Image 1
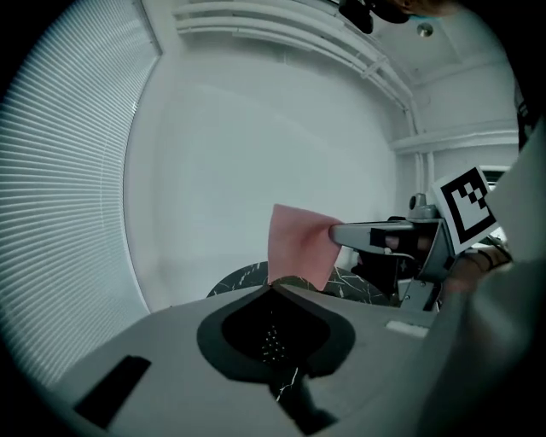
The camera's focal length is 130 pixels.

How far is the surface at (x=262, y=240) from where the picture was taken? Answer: 42.8 inches.
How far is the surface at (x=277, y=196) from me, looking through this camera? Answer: 41.9 inches.
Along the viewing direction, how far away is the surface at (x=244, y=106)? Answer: 34.9 inches.
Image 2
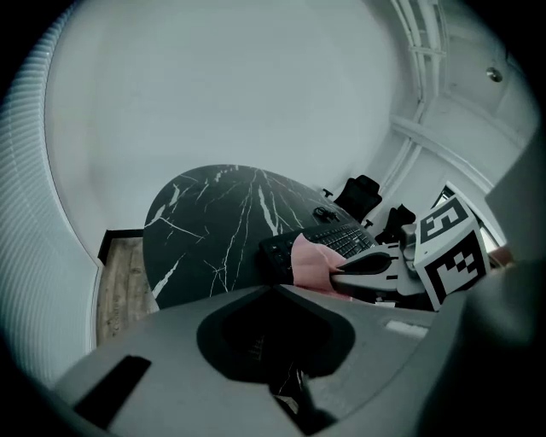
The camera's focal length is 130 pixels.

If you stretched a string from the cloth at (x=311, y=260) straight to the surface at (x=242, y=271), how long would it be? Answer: 4.0 inches.
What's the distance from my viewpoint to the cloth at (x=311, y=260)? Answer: 7.2 inches.
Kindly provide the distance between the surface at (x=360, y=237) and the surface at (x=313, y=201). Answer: 9.4 inches.
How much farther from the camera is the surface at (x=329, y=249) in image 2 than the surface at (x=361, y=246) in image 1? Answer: 2.9 inches.
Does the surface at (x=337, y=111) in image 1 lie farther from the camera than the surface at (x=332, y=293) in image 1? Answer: Yes.
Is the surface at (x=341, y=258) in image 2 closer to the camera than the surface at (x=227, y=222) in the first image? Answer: Yes.
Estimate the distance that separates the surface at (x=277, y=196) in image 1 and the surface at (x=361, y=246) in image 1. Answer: 38.1 inches.
